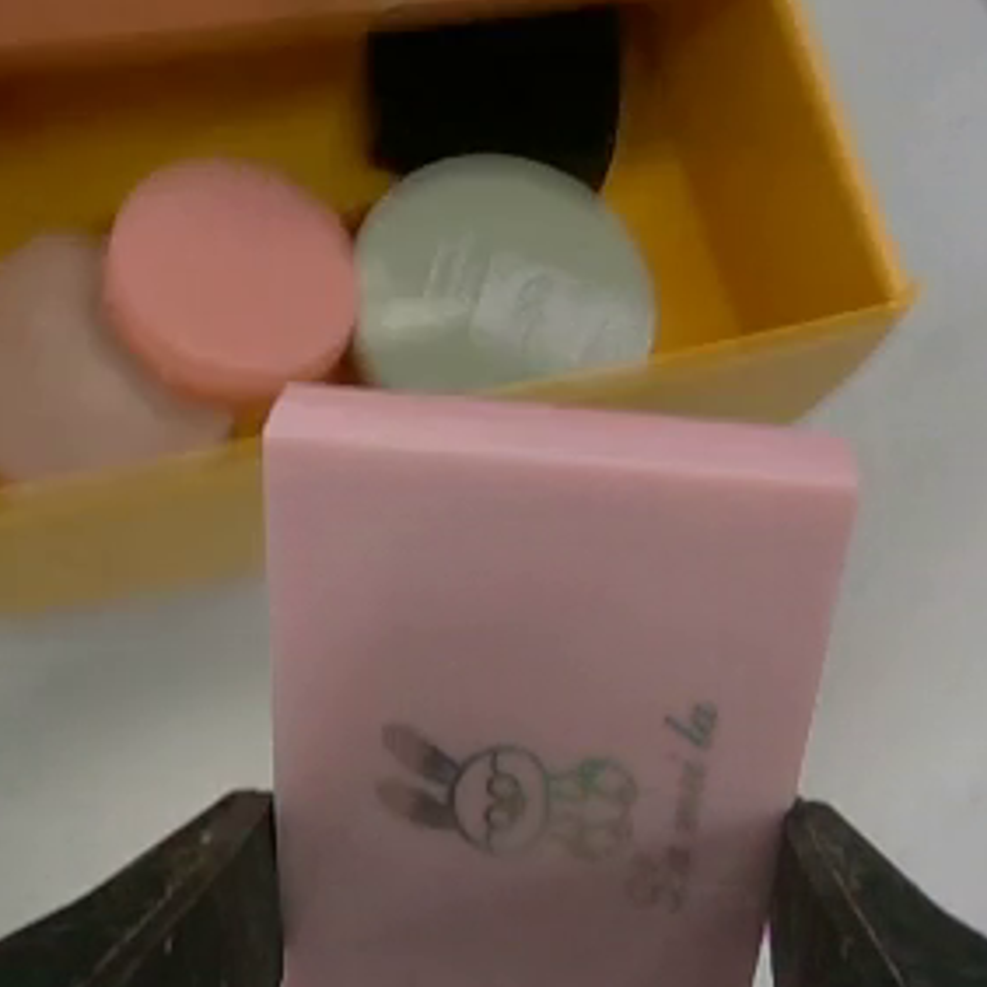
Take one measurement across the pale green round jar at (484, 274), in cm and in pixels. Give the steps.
Real span ≈ 7.3 cm
Edges: (358, 274), (649, 274)
Span in pixels = 649 - 358 = 291 px
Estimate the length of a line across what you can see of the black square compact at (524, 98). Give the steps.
Real span ≈ 6.8 cm
Edges: (365, 98), (621, 98)
Span in pixels = 621 - 365 = 256 px
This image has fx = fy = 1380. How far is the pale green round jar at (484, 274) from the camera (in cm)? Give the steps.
Depth = focal length · real span / span in pixels = 1380 · 7.3 / 291 = 34.6 cm
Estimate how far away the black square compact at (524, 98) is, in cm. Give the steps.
Depth = focal length · real span / span in pixels = 1380 · 6.8 / 256 = 36.7 cm
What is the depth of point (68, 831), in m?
0.407
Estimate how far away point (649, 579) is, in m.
0.122
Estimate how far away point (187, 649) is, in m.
0.426
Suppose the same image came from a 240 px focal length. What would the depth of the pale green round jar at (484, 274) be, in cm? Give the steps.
Depth = focal length · real span / span in pixels = 240 · 7.3 / 291 = 6.0 cm
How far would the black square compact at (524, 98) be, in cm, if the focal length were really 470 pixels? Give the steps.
Depth = focal length · real span / span in pixels = 470 · 6.8 / 256 = 12.5 cm
